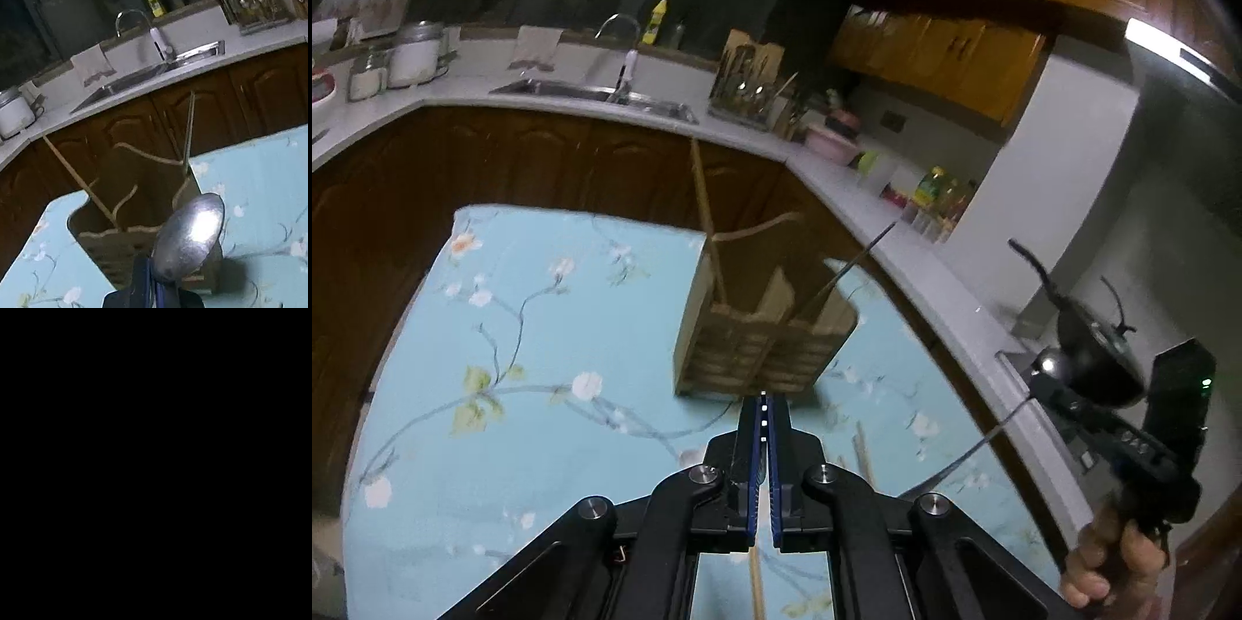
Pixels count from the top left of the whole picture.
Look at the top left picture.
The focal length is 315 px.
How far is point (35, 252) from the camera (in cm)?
61.7
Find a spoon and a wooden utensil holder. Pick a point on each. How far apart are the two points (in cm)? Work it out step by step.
Spoon: at (188, 239), depth ≈ 10.5 cm
Wooden utensil holder: at (111, 252), depth ≈ 36.4 cm
Difference across the image ≈ 8.5 cm
Depth difference = 36.4 - 10.5 = 25.9 cm
Straight-line distance = √(difference across the image² + depth difference²) = √(8.5² + 25.9²) = 27.3 cm
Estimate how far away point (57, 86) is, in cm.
201.0
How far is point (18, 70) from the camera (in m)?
2.151
